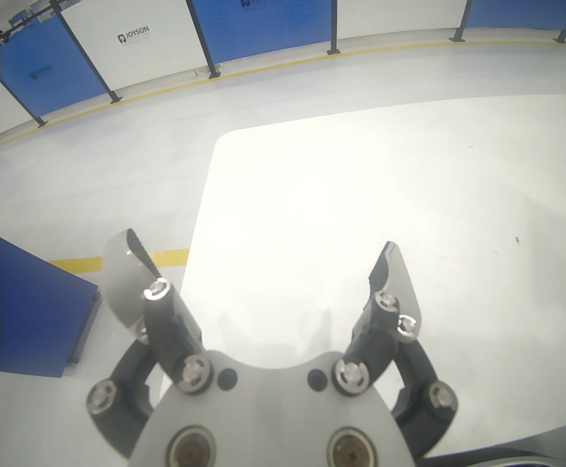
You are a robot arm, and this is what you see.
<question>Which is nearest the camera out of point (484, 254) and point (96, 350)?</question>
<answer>Point (484, 254)</answer>
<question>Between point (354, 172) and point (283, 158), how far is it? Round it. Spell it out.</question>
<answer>Fifteen centimetres</answer>
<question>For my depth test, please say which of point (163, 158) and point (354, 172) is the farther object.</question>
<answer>Point (163, 158)</answer>
